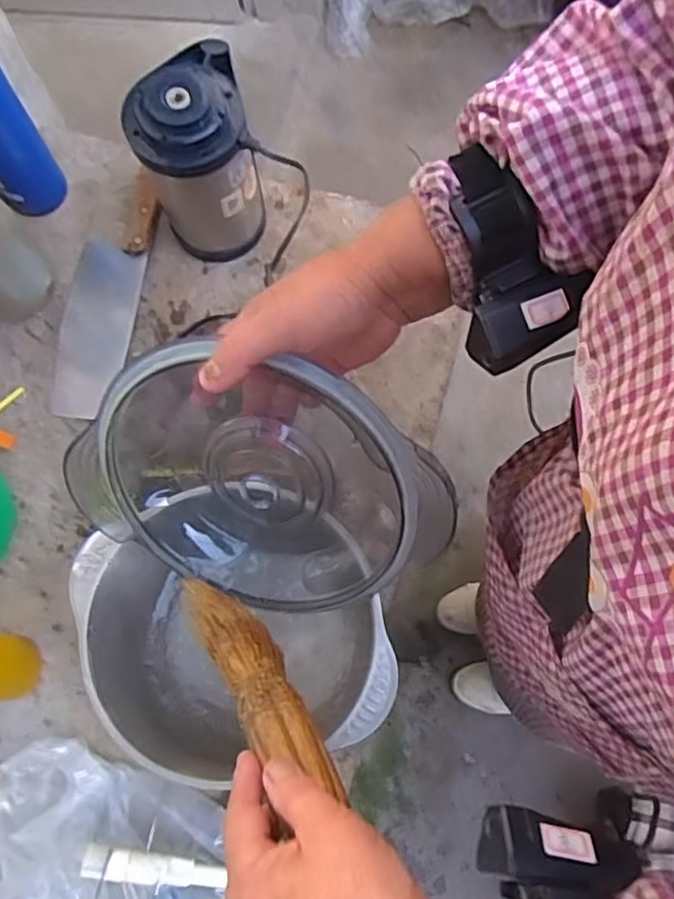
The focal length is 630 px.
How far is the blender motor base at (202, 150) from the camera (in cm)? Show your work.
Edge pixels: (173, 55), (226, 262)
Actual span: about 20.6 cm
Apparent span = sqrt((226 - 173)^2 + (262 - 55)^2) = 214 px
Distance from the camera = focal length * actual span / apparent span = 630 * 20.6 / 214 = 60.6 cm
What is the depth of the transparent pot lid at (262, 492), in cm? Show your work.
Edge pixels: (100, 404), (412, 549)
Actual span: about 23.5 cm
Apparent span = sqrt((412 - 100)^2 + (549 - 404)^2) = 344 px
Distance from the camera = focal length * actual span / apparent span = 630 * 23.5 / 344 = 43.0 cm
